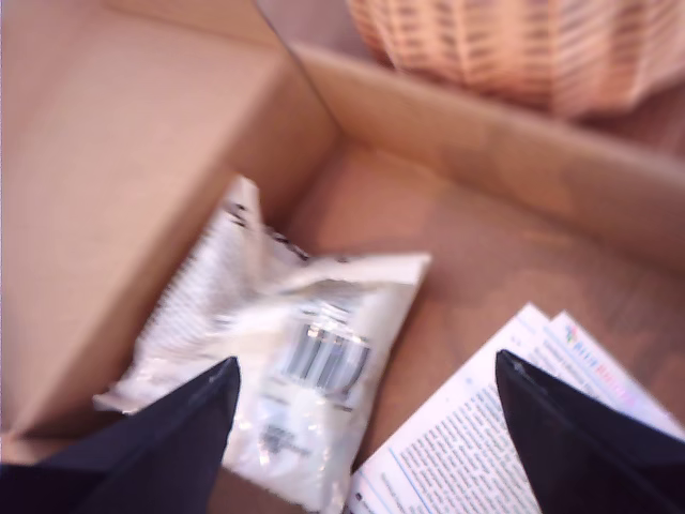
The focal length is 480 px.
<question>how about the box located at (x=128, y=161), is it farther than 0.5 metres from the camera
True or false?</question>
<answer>False</answer>
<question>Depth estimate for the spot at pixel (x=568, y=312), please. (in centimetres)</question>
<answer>18.0</answer>
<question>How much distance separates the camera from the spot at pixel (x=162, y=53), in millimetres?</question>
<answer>235</answer>
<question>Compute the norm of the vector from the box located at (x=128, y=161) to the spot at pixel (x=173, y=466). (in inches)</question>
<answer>6.5</answer>
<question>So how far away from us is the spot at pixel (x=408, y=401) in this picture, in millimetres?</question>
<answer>192</answer>
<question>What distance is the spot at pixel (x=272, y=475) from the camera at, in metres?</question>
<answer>0.184</answer>
